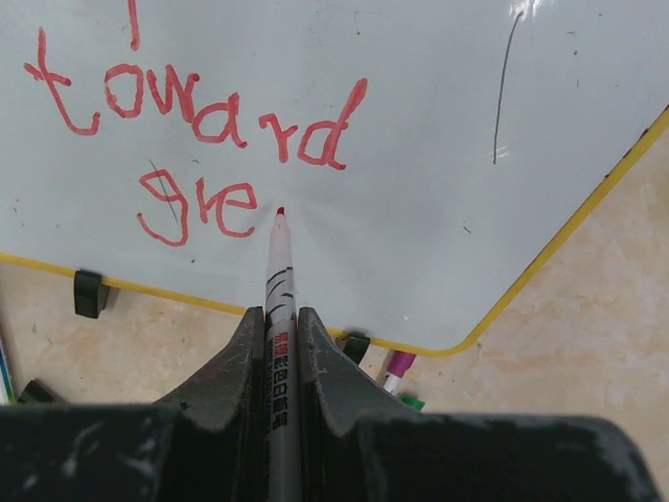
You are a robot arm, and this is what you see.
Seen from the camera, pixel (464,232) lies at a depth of 214 mm.
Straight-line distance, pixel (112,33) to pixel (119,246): 104 mm.
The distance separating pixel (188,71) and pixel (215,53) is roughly 13 mm.
